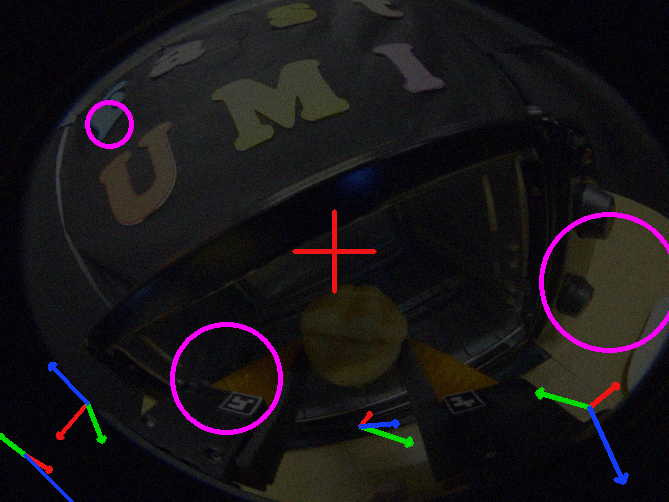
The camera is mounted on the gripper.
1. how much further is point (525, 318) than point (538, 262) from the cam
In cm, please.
About 2.4 cm.
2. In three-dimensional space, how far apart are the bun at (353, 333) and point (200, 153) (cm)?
About 67.9 cm.
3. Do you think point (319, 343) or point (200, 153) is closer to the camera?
Point (319, 343).
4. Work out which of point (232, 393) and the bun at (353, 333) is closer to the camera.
Point (232, 393).
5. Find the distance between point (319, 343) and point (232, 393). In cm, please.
About 6.3 cm.
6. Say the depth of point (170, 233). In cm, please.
About 51.0 cm.
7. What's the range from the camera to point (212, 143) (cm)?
About 51.2 cm.
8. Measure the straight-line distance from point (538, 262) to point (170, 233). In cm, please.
About 72.6 cm.
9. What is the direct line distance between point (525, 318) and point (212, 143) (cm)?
About 76.4 cm.
